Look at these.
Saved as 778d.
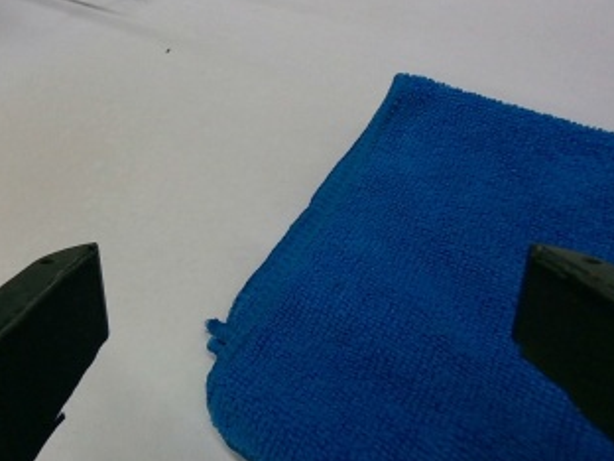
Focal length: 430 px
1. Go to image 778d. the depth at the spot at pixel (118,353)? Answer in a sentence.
The z-distance from the camera to the spot at pixel (118,353) is 15.2 cm.
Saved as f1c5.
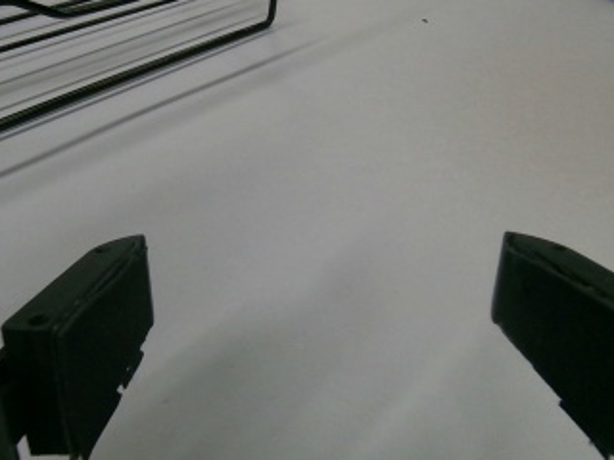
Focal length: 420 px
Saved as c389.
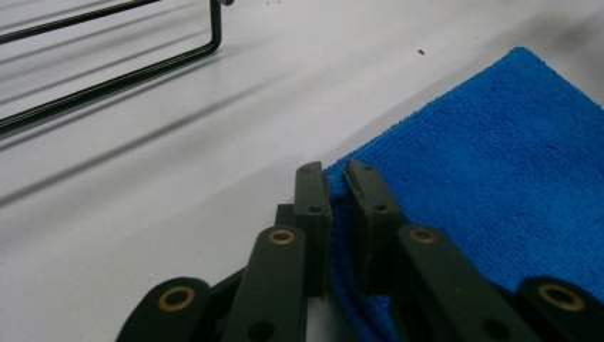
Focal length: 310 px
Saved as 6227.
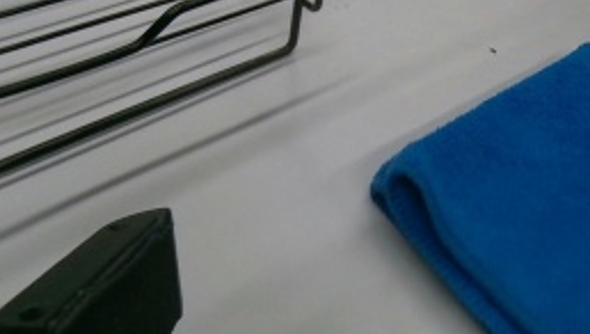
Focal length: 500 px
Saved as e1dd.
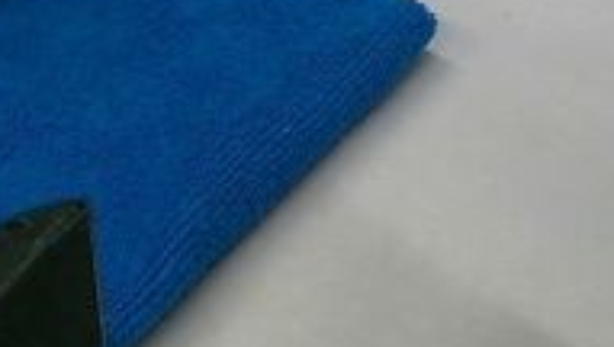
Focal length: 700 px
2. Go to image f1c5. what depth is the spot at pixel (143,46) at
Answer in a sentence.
The camera depth at the spot at pixel (143,46) is 21.9 cm.
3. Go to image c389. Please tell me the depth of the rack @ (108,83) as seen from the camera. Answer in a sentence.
The z-distance from the camera to the rack @ (108,83) is 11.9 cm.
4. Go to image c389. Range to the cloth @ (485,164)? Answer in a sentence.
In camera coordinates, the cloth @ (485,164) has a depth of 11.0 cm.
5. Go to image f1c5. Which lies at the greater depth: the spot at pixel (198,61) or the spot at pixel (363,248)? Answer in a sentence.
Between the spot at pixel (198,61) and the spot at pixel (363,248), the one lying at greater depth is the spot at pixel (198,61).
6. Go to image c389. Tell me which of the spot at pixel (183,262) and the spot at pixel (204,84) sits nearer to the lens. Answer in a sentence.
Weighing the spot at pixel (183,262) against the spot at pixel (204,84) for camera distance, the nearer is the spot at pixel (183,262).
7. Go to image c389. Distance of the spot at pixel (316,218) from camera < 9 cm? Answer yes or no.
yes
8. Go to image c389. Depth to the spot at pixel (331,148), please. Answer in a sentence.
Along the camera's viewing axis, the spot at pixel (331,148) is 12.6 cm out.
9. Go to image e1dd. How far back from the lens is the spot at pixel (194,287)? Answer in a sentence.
The camera depth at the spot at pixel (194,287) is 17.0 cm.
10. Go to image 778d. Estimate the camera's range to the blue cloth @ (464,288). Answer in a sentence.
The distance between the camera and the blue cloth @ (464,288) comes out to 14.9 cm.
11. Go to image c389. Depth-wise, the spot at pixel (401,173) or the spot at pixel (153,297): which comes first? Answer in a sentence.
Between the spot at pixel (153,297) and the spot at pixel (401,173), the nearer to the camera turns out to be the spot at pixel (153,297).
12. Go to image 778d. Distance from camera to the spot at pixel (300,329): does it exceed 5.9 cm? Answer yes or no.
yes
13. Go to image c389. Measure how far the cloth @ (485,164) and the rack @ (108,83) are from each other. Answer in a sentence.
As the crow flies, the cloth @ (485,164) to the rack @ (108,83) is 14.4 cm.
